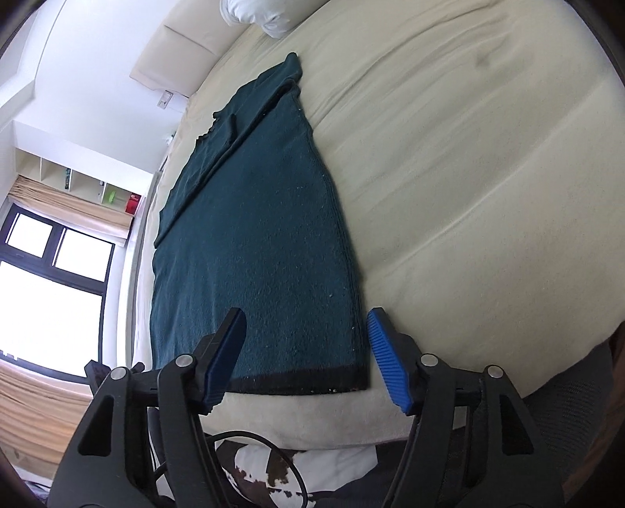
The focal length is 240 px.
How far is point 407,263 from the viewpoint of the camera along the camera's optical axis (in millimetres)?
134

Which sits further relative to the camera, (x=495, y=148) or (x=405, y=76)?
(x=405, y=76)

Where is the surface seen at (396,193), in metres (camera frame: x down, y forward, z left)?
(-0.041, 0.151, -0.059)

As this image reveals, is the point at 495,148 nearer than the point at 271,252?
Yes

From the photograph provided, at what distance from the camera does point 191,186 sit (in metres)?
0.456

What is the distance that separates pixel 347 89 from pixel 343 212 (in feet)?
0.481

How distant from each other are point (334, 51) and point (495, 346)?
38.5 cm

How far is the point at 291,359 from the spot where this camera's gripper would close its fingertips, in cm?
5.5

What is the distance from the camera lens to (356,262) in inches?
6.32

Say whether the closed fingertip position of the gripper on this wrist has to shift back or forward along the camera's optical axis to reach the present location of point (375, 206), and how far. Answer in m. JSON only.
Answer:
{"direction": "forward", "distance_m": 0.031}

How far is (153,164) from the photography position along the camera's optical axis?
1844mm

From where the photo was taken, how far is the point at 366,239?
0.159 metres

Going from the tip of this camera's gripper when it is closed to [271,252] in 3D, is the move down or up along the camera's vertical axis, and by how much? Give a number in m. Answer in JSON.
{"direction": "up", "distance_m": 0.039}

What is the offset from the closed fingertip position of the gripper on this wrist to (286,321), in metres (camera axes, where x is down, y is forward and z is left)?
(0.014, 0.052, 0.017)

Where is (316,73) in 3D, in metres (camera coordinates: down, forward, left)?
(-0.251, 0.270, -0.013)

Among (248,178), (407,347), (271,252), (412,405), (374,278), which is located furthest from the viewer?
(248,178)

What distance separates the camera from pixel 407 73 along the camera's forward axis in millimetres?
160

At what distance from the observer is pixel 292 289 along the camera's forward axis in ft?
0.620

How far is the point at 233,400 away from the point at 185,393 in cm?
18.3

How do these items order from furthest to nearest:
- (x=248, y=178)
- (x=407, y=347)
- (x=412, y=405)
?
(x=248, y=178) → (x=407, y=347) → (x=412, y=405)

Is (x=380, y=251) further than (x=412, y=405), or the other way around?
(x=380, y=251)

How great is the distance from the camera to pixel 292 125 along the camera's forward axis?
0.259 metres

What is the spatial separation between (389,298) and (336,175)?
0.370ft

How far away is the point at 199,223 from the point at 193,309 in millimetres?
147

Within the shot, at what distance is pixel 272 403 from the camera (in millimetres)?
170

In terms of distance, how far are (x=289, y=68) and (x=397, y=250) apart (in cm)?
37.4

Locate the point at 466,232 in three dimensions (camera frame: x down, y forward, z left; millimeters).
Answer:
(-12, 111, -86)
